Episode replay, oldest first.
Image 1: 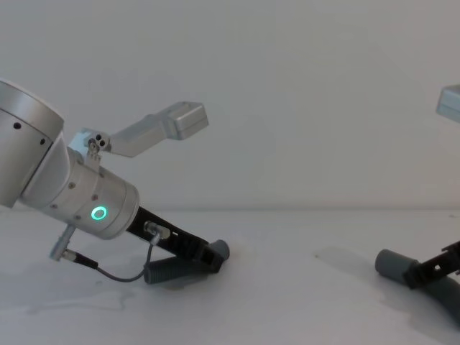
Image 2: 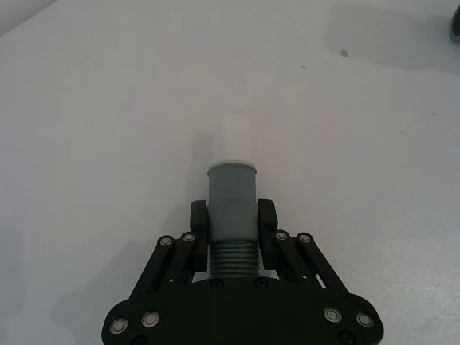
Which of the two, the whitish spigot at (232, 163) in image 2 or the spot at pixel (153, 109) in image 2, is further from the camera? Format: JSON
{"estimate": "spot at pixel (153, 109) in image 2"}

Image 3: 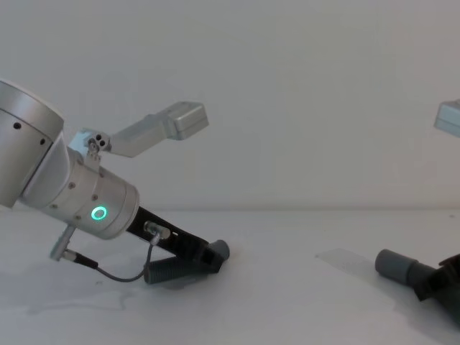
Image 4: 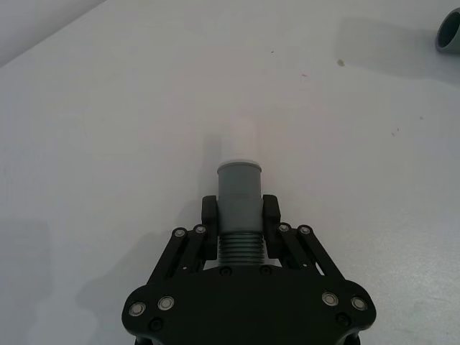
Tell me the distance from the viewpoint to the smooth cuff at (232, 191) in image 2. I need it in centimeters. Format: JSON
{"estimate_cm": 16.8}

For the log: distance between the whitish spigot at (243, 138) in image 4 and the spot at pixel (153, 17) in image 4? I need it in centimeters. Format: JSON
{"estimate_cm": 17.6}

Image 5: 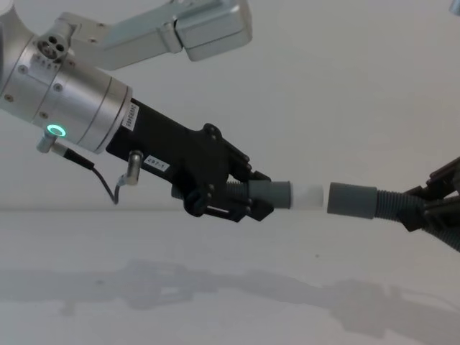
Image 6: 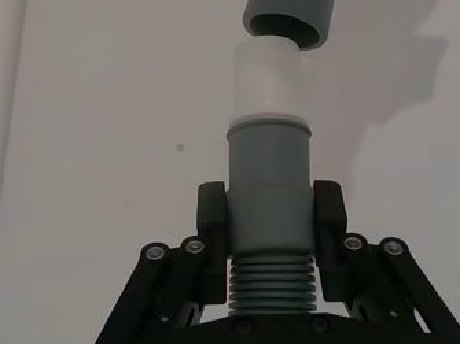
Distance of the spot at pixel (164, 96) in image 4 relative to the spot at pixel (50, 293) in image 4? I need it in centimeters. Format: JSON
{"estimate_cm": 16.3}

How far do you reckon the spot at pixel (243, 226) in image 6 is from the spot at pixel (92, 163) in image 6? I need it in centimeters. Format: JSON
{"estimate_cm": 24.6}

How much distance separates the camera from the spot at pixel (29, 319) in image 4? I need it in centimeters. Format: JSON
{"estimate_cm": 17.5}

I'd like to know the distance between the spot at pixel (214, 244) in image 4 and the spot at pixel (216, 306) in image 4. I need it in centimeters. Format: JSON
{"estimate_cm": 5.2}

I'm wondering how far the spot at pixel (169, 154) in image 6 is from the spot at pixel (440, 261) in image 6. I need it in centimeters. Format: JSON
{"estimate_cm": 17.5}

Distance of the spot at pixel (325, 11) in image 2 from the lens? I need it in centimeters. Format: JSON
{"estimate_cm": 26.6}

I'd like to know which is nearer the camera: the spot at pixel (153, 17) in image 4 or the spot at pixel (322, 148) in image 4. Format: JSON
{"estimate": "spot at pixel (322, 148) in image 4"}

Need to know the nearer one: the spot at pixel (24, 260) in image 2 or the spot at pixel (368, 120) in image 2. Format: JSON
{"estimate": "spot at pixel (24, 260) in image 2"}

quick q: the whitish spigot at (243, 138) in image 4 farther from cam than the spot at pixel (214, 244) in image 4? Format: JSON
{"estimate": true}

